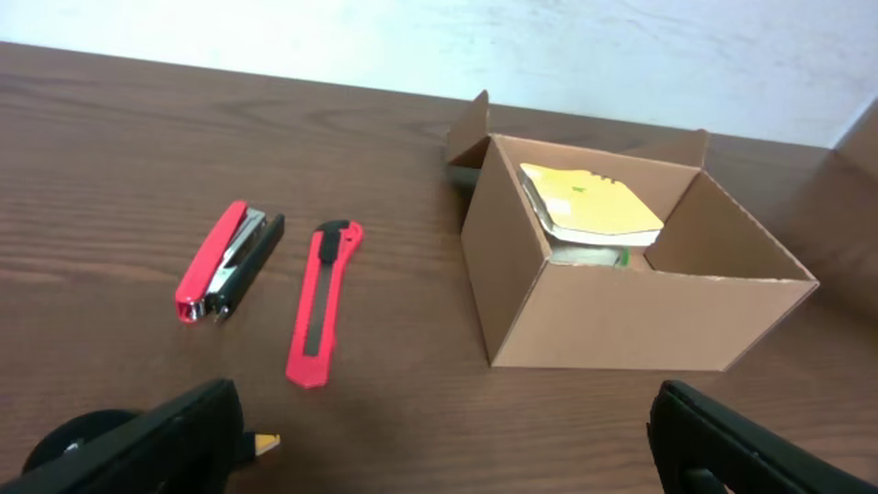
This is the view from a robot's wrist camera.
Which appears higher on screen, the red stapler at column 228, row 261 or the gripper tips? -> In the photo, the red stapler at column 228, row 261 appears higher than the gripper tips.
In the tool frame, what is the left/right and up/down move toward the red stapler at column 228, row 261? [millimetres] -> The in-plane displacement from the gripper axis to the red stapler at column 228, row 261 amounts to 136 mm to the left and 60 mm down.
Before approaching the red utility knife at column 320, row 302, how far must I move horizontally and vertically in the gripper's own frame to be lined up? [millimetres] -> It's 81 mm to the left and 90 mm down in the gripper's frame.
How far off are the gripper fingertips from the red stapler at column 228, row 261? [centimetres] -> It's 23.3 cm.
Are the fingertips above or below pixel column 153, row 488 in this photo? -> The fingertips appear above pixel column 153, row 488 in the photo.
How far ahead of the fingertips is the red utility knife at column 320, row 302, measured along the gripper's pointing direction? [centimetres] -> Close to 17.8 cm.
